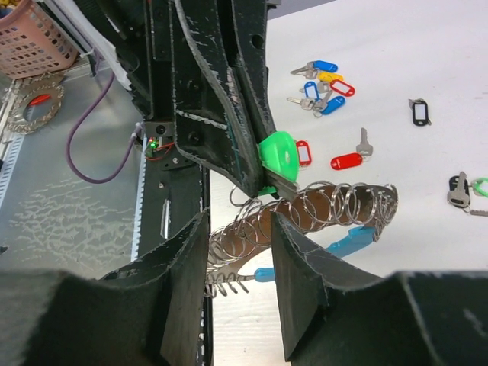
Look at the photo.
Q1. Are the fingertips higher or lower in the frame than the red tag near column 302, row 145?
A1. Lower

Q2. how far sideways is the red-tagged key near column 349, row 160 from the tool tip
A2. Right 16.8 cm

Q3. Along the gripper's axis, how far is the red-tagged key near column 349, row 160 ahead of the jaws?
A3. 23.9 cm

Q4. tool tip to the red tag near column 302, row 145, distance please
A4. 37.4 cm

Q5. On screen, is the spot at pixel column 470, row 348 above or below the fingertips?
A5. Below

